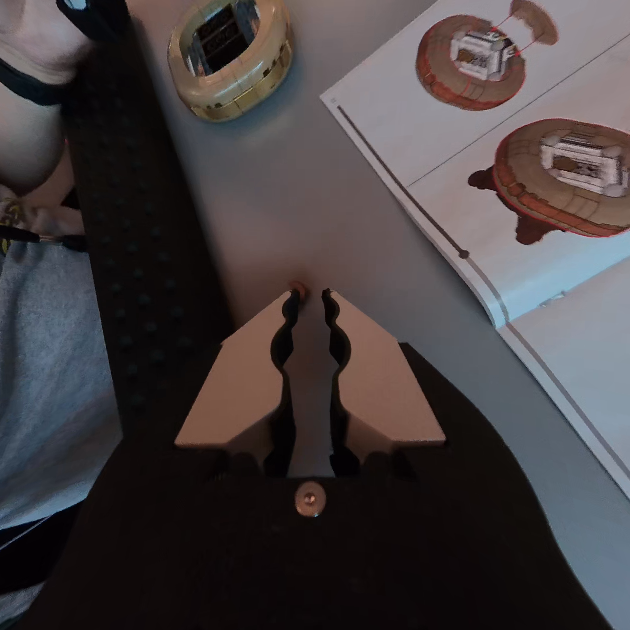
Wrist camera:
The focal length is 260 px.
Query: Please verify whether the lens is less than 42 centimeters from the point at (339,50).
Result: Yes
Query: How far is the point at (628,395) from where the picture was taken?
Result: Roughly 11.9 centimeters
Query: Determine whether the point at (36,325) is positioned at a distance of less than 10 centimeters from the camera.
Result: No
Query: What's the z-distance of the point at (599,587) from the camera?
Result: Roughly 11.4 centimeters
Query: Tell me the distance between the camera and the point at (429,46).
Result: Roughly 17.0 centimeters
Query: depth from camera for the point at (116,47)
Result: Roughly 23.3 centimeters
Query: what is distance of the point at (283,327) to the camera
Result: Roughly 10.3 centimeters
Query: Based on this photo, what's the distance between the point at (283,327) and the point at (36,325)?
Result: Roughly 24.5 centimeters
